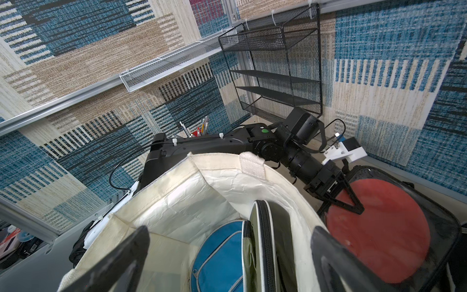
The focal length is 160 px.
[request] How far must the jaws travel forward to reach the level of the red paddle at <379, 222>? Answer in centimetres. Use a full sentence.
[reply] Along the tool axis, the red paddle at <379, 222> sits beyond the tool tip by 17.9 cm.
[request] How far does the red paddle at <379, 222> sit to either side of the jaws? Answer in centimetres. Use a full sentence.
[reply] The TCP must translate sideways to align with the red paddle at <379, 222>, by 31.0 cm right.
